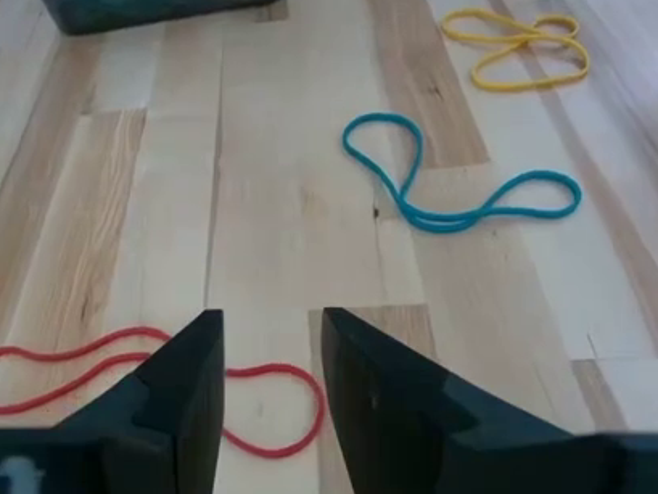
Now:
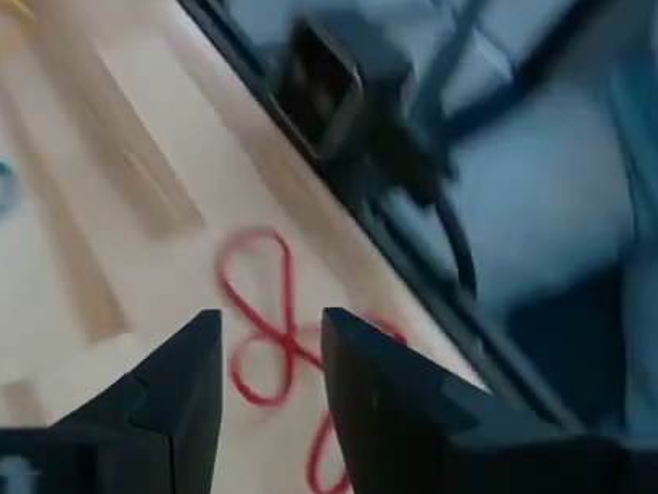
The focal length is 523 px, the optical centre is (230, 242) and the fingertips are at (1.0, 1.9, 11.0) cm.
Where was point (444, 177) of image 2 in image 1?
out of view
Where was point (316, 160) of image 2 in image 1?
out of view
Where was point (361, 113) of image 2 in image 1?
out of view
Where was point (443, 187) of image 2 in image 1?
out of view
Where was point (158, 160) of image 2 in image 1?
out of view
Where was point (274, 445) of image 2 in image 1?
out of view
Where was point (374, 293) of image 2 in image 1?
out of view
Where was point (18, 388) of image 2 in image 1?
[589, 368]
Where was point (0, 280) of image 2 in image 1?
[567, 273]
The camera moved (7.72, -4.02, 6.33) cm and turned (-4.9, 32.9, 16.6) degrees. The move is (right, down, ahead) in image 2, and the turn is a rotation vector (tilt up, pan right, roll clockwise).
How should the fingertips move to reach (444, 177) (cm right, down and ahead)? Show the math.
In image 1: out of view, so can't triangulate
Depth by eye ≈ 18.5 cm
Right of the camera = (x − centre x) × depth ÷ focal length = (444 − 230) × 18.5 ÷ 523 = 7.6 cm
Down from the camera = (y − centre y) × depth ÷ focal length = (177 − 242) × 18.5 ÷ 523 = -2.3 cm
From the fingertips = (right, down, depth) − fingertips = (7.6, -2.3, 18.5) − (1.0, 1.9, 11.0) = (6.6, -4.2, 7.5) cm
If I closed now, would that point be between the fingertips? no
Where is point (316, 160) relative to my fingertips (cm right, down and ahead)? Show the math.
In image 1: out of view, so can't triangulate
Depth by eye ≈ 22.4 cm
Right of the camera = (x − centre x) × depth ÷ focal length = (316 − 230) × 22.4 ÷ 523 = 3.7 cm
Down from the camera = (y − centre y) × depth ÷ focal length = (160 − 242) × 22.4 ÷ 523 = -3.5 cm
From the fingertips = (right, down, depth) − fingertips = (3.7, -3.5, 22.4) − (1.0, 1.9, 11.0) = (2.7, -5.4, 11.4) cm
If I closed now, would that point be between the fingertips? no
